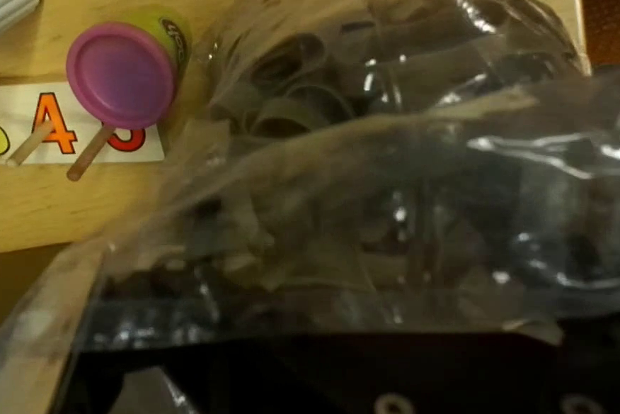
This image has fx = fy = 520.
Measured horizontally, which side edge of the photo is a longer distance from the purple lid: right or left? Right
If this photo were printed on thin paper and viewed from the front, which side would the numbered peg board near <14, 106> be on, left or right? Left
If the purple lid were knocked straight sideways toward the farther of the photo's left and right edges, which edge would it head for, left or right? Right
